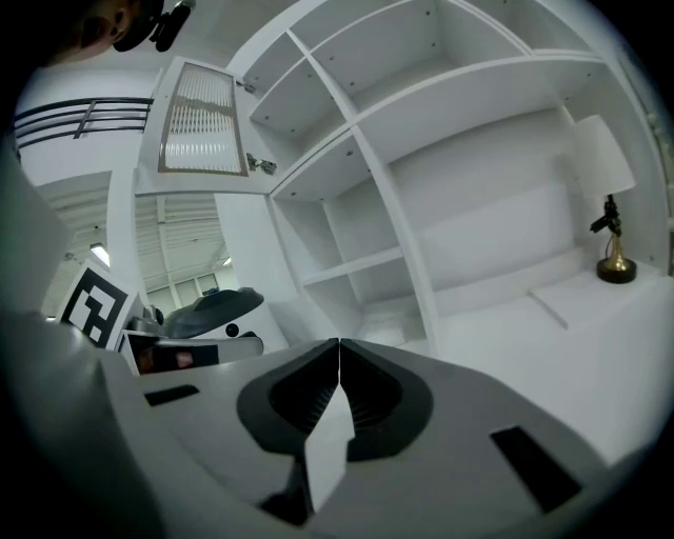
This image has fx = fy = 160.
Operator: What distance separates the spot at column 313, row 235 from the camera?
Robot: The spot at column 313, row 235 appears at a camera distance of 488 millimeters.
Operator: What's the camera depth reading for the spot at column 370, row 142?
Robot: Seen from the camera, the spot at column 370, row 142 lies at a depth of 280 millimeters.
Operator: camera to the spot at column 385, row 350 distance pls
Robot: The spot at column 385, row 350 has a depth from the camera of 86 millimeters.
Operator: At what distance from the camera does the spot at column 249, row 342 appear?
Robot: The spot at column 249, row 342 is at a depth of 135 millimeters.
Operator: Compute the depth of the spot at column 311, row 237 in camera coordinates.
Robot: In this image, the depth of the spot at column 311, row 237 is roughly 478 millimeters.
Operator: Give an estimate of the distance between the spot at column 249, row 342 and the spot at column 313, row 235.
Robot: Going straight from the spot at column 249, row 342 to the spot at column 313, row 235 covers 392 millimeters.
Operator: What distance separates the spot at column 455, row 253 from the camera?
Robot: The range from the camera to the spot at column 455, row 253 is 417 millimeters.
